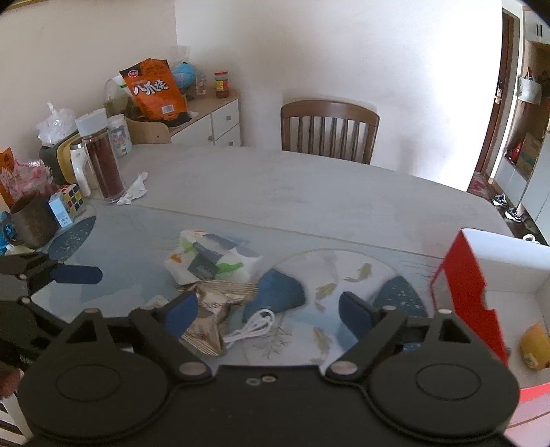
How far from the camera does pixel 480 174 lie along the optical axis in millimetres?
2289

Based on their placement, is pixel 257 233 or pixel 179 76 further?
pixel 179 76

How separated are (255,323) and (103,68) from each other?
3.312ft

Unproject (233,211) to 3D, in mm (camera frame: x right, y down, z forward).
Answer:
(-66, -42, 458)

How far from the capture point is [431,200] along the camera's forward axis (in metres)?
0.488

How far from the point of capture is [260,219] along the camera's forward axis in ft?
1.446

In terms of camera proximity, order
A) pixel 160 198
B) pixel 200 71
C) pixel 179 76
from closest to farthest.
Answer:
pixel 160 198 → pixel 179 76 → pixel 200 71

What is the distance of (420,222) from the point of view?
1.416 feet

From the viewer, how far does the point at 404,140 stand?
108.5 cm

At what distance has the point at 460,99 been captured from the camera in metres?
0.832

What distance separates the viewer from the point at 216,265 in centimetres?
30.6

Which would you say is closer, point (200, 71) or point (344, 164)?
point (344, 164)

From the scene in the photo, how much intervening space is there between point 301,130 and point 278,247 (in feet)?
2.957

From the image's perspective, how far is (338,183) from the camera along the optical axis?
531 mm

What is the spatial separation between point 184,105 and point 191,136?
5.50 inches

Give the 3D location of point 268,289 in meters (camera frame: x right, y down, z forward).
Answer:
(-0.001, 0.071, 0.331)

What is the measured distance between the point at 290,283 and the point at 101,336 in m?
0.289

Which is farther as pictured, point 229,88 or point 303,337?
point 229,88

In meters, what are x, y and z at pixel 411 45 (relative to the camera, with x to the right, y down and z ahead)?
(0.628, -0.837, 0.767)

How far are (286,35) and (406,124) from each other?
711 millimetres

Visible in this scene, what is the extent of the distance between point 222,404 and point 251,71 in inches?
52.58

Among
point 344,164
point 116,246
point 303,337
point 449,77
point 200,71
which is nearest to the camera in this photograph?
point 303,337

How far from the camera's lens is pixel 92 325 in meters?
0.070
